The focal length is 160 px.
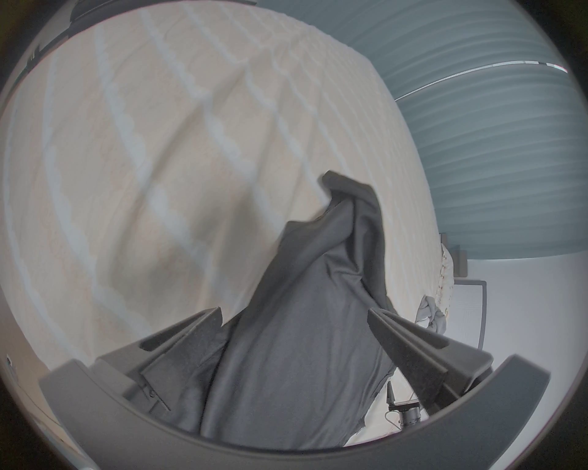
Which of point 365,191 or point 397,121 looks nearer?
point 365,191

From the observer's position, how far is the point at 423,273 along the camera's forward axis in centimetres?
51.9

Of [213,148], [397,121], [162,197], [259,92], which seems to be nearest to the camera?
[162,197]

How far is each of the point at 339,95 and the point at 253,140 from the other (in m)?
0.258

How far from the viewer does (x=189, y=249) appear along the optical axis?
4.19 inches

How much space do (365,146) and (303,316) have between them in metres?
0.323

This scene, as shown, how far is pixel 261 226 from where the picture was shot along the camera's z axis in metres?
0.141

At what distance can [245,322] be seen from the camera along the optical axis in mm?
122

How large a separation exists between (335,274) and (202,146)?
0.645 feet

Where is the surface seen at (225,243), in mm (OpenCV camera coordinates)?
(-54, 7, 122)

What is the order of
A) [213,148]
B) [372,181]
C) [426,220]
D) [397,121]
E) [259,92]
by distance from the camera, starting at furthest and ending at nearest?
[426,220] > [397,121] > [372,181] > [259,92] > [213,148]

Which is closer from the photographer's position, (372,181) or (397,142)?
(372,181)

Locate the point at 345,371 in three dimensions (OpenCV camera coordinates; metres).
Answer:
(0.087, 0.229, 0.205)

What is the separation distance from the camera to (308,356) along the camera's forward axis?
0.162 metres

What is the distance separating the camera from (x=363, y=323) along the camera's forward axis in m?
0.231

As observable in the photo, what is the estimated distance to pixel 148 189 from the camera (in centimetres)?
8.9

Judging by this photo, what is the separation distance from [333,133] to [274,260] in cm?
21.1

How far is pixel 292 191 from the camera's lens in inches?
6.39

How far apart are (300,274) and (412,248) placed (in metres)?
0.451

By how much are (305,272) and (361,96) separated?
0.480 metres

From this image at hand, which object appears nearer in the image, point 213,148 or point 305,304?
point 213,148

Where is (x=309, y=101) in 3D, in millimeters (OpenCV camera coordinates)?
(25, -200, 194)

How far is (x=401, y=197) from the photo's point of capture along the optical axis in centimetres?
38.4
